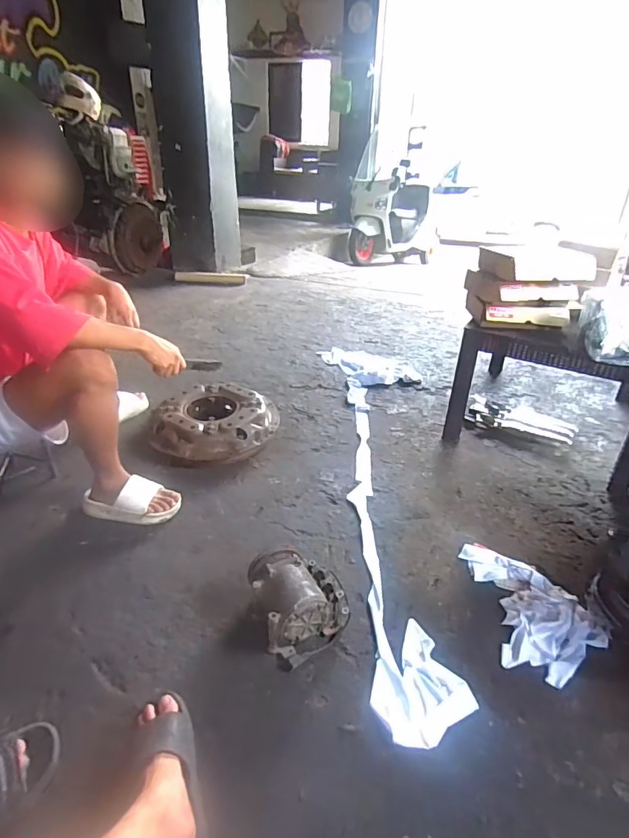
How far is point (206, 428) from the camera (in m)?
1.60
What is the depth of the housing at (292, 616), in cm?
105.0
